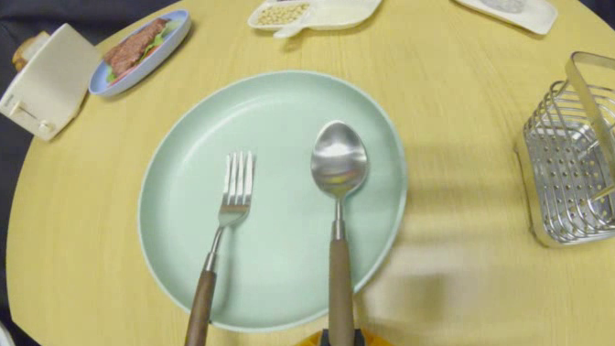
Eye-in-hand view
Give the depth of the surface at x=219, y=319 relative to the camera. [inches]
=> 6.1 in.
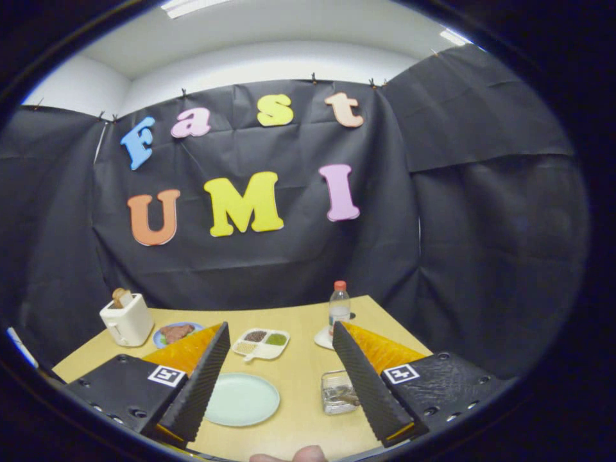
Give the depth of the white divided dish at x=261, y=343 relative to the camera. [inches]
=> 20.8 in.
